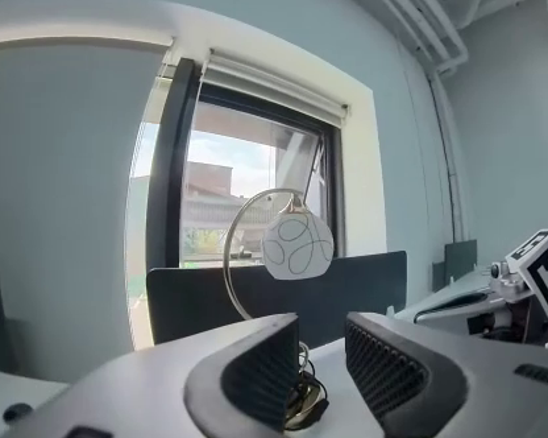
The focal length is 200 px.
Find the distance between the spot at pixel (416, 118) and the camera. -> Roughly 101.0 cm.
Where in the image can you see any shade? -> (297, 247)
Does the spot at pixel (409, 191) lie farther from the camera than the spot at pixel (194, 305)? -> Yes.
